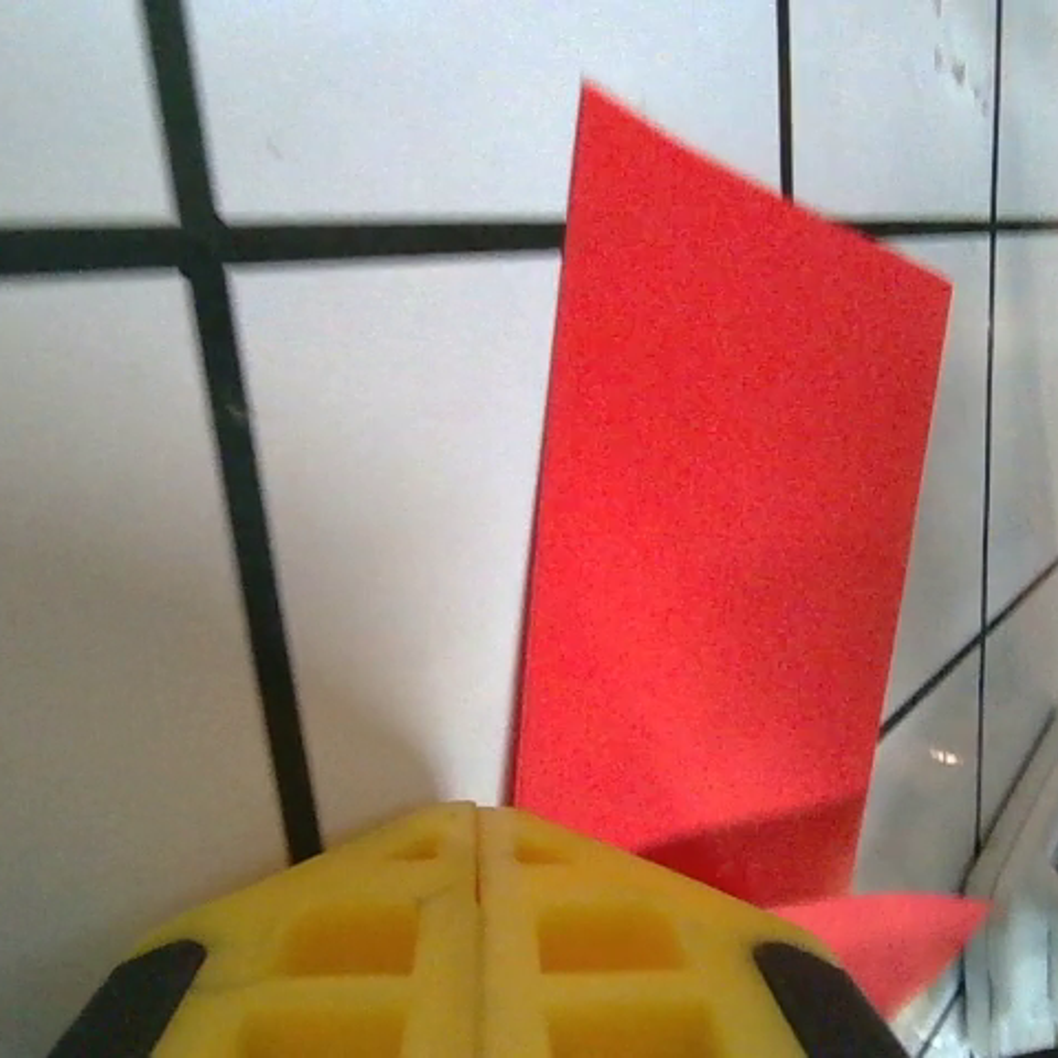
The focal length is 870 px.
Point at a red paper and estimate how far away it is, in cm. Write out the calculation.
Pixel: (748, 351)
Endpoints: (689, 861), (765, 193)
Span in pixels = sqrt((765 - 689)**2 + (861 - 193)**2) = 672 px
Actual span ~ 10.1 cm
Depth = focal length * actual span / span in pixels = 870 * 10.1 / 672 = 13.1 cm
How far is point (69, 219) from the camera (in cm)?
6.3
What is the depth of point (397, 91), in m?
0.08
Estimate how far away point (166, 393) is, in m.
0.07
